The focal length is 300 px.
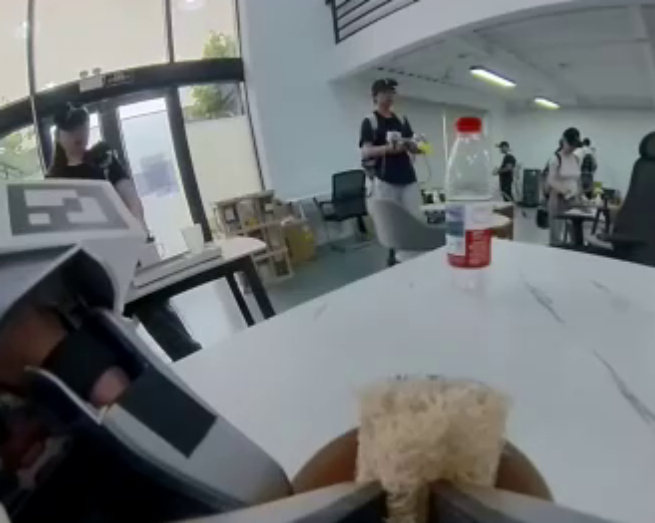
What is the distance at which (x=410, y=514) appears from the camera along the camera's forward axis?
0.075 m

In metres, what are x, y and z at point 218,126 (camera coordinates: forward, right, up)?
(4.021, -1.452, 1.765)

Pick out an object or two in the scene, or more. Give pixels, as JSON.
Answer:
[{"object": "bowl", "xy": [516, 466]}]

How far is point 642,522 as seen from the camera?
6.1 cm

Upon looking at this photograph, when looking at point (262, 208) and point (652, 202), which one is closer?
point (652, 202)

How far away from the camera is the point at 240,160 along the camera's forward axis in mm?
4201

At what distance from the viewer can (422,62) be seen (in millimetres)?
3990

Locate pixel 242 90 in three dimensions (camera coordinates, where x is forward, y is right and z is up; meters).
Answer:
(4.085, -1.206, 2.300)

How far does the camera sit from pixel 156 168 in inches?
144.41

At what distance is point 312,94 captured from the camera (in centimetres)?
420.7

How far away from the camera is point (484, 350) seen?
0.250 metres

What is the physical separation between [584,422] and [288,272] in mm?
3297

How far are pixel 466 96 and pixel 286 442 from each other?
20.150 feet

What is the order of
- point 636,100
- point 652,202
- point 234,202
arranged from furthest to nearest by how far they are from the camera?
point 636,100 > point 234,202 > point 652,202

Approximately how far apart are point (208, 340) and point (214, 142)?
277.8cm

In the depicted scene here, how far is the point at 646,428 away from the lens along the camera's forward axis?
0.110m

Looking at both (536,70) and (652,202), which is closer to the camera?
(652,202)

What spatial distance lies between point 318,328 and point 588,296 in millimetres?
359
